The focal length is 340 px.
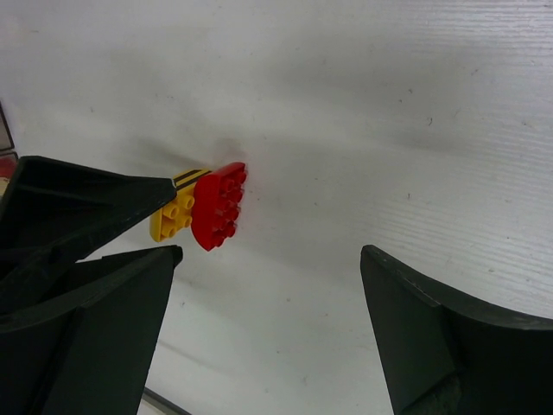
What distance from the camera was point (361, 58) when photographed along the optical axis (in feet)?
0.611

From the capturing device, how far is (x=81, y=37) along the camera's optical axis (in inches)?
10.76

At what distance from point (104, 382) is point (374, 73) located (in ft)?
0.602

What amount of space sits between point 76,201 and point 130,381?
4.40 inches

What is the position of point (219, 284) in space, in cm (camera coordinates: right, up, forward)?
(-5.4, -6.8, 31.2)

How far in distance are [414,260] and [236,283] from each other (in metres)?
0.152

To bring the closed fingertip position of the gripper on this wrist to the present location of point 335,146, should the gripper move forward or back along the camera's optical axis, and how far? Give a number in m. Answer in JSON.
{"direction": "forward", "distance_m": 0.063}

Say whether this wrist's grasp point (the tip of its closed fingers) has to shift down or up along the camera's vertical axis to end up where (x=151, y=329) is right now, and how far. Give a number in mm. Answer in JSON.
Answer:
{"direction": "down", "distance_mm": 24}

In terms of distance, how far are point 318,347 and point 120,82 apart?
0.889 ft

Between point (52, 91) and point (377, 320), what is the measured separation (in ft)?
1.135

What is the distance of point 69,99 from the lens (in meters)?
0.309

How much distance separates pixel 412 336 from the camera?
9.3 centimetres

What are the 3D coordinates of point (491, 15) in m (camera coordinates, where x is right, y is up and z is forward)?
(0.098, 0.089, 0.155)

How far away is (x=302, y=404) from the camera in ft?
1.065

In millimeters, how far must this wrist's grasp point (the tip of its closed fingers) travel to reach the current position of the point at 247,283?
153

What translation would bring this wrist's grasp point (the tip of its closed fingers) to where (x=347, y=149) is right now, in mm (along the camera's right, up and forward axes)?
(48, 56, 60)

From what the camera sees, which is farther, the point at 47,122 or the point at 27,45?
the point at 47,122

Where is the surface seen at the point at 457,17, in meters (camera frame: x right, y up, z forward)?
(0.085, 0.091, 0.160)

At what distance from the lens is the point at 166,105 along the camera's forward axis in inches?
10.26

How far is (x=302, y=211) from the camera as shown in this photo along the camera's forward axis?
24.1 cm

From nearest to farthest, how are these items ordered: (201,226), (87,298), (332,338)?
(87,298) → (201,226) → (332,338)

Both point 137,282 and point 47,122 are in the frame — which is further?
point 47,122

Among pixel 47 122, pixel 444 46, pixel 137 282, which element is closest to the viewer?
pixel 137 282

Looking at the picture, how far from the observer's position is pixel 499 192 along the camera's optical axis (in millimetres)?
181

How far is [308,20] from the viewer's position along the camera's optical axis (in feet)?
0.628

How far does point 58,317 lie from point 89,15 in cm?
27.2
